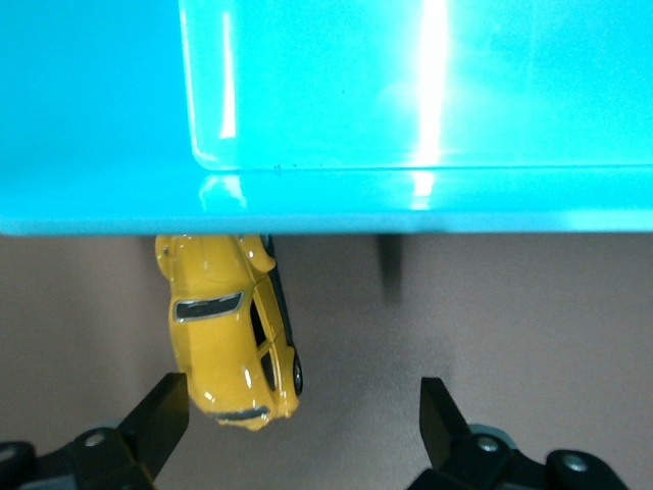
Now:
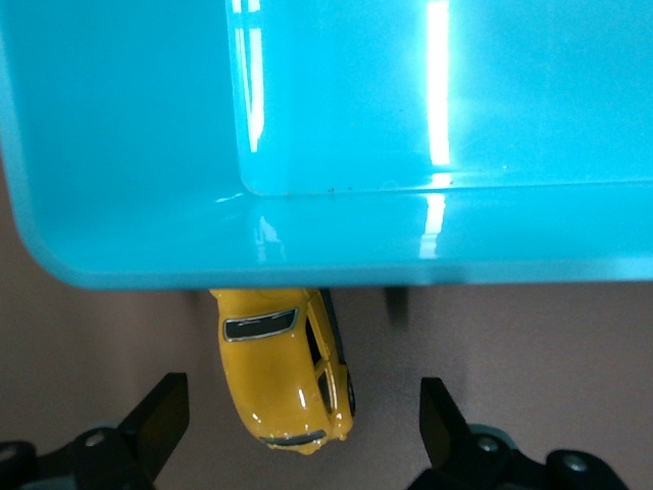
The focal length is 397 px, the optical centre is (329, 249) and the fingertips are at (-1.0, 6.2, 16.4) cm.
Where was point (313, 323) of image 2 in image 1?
[259, 306]
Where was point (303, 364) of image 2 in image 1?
[247, 345]
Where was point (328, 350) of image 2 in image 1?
[273, 332]
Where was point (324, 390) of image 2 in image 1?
[268, 369]
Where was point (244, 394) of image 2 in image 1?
[192, 372]
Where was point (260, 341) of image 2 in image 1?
[207, 322]
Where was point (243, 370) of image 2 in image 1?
[191, 349]
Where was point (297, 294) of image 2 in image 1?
[244, 279]
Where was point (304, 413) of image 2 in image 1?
[249, 391]
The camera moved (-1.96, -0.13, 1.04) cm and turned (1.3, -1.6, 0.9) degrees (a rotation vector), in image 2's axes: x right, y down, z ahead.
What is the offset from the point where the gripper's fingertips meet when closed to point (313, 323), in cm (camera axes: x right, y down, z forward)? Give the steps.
Match in image 1: (259, 306)
Lens distortion: small
Corrected for the turn = (259, 306) rotated by (-1.3, 1.6, -0.9) degrees = (271, 316)
Shift in x = 271 - 313 = -42 px
Pixels from centre = 271 - 329 = -58 px
Depth = (focal length × move right - pixels from centre × move ahead) / shift = (397 × (-1.96) - (-58) × 1.04) / (-42) = (-778.12 - (-60.32)) / (-42) = -717.8 / (-42) = 17.1 cm
Right of the camera = (x - centre x) × depth / focal length = (313 - 329) × 17.1 / 397 = -0.7 cm
Down from the camera = (y - centre y) × depth / focal length = (323 - 249) × 17.1 / 397 = 3.2 cm
Offset = (right, down, depth) - fingertips = (-0.7, 3.2, 17.1) - (-1.0, 6.2, 16.4) = (0.3, -3.0, 0.7) cm
Between the fingers? no
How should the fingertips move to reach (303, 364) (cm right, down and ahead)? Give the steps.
Match in image 1: (247, 345)
Lens distortion: small
Corrected for the turn = (247, 345) rotated by (-1.3, 1.6, -0.9) degrees = (260, 355)
Shift in x = 260 - 303 = -43 px
Pixels from centre = 260 - 329 = -69 px
Depth = (focal length × move right - pixels from centre × move ahead) / shift = (397 × (-1.96) - (-69) × 1.04) / (-43) = (-778.12 - (-71.76)) / (-43) = -706.36 / (-43) = 16.4 cm
Right of the camera = (x - centre x) × depth / focal length = (303 - 329) × 16.4 / 397 = -1.1 cm
Down from the camera = (y - centre y) × depth / focal length = (364 - 249) × 16.4 / 397 = 4.8 cm
Offset = (right, down, depth) - fingertips = (-1.1, 4.8, 16.4) - (-1.0, 6.2, 16.4) = (-0.1, -1.4, 0.0) cm
Between the fingers? maybe
